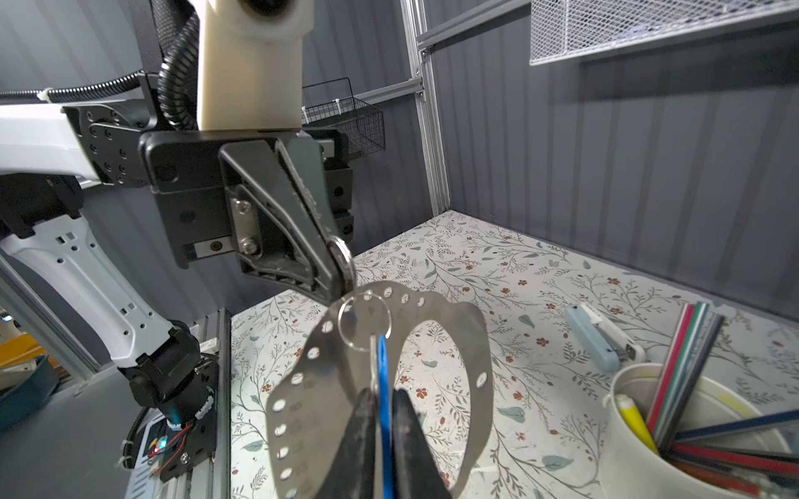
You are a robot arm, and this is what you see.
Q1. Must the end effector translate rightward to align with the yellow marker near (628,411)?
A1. Yes.

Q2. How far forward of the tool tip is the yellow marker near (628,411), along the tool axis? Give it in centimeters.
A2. 8.9 centimeters more.

